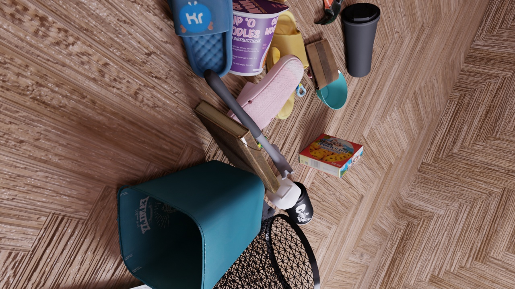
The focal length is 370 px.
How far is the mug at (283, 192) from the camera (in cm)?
99.8
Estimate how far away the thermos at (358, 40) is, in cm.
110.5
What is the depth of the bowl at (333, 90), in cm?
106.8
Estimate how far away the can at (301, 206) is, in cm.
112.2
